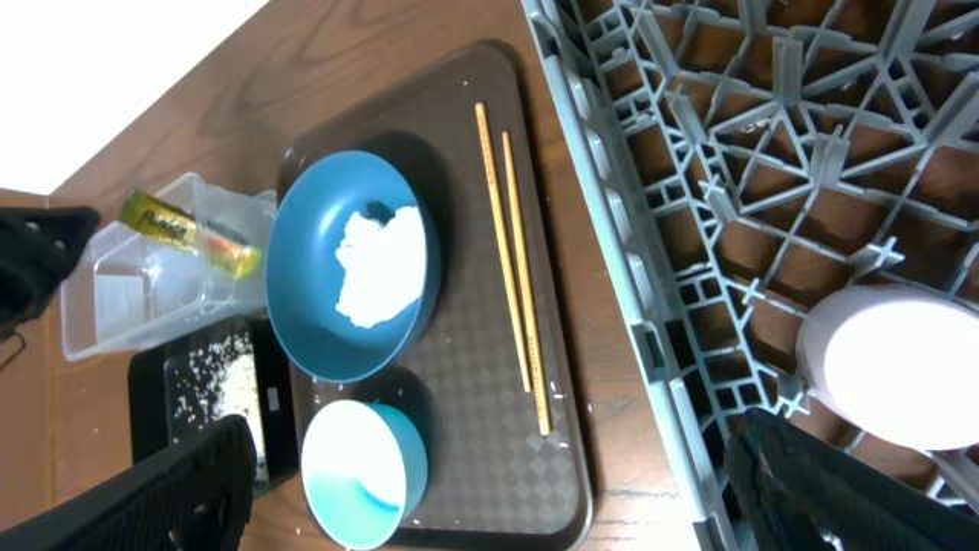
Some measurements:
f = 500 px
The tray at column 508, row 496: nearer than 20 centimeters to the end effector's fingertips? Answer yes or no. No.
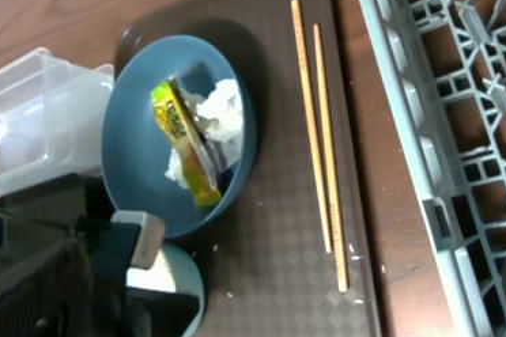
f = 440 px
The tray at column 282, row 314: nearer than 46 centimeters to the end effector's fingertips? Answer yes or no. Yes.
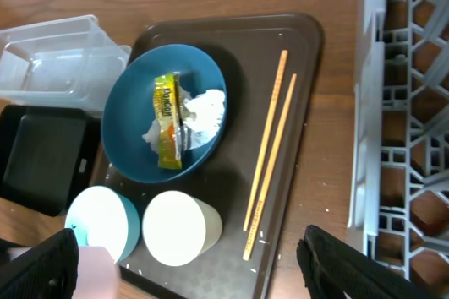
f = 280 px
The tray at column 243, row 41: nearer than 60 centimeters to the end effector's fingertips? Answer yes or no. Yes.
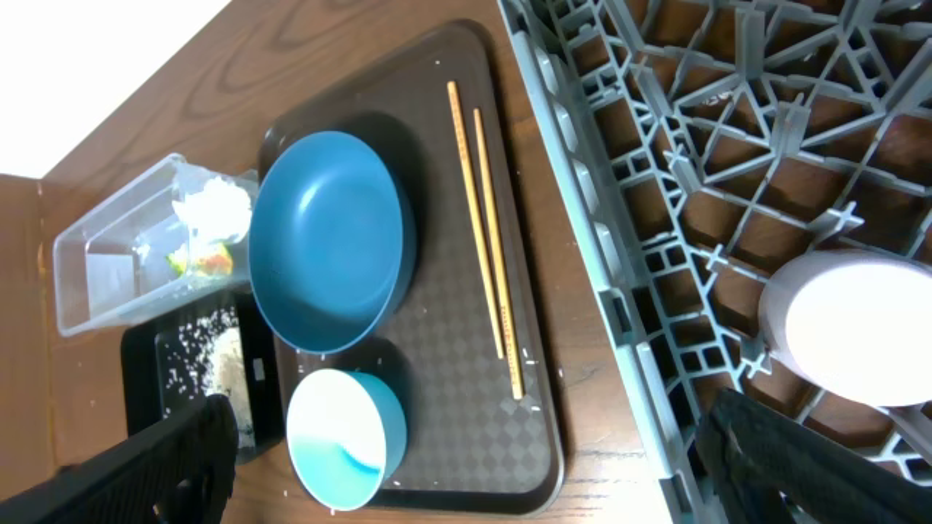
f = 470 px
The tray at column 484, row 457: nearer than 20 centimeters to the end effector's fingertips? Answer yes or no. No.
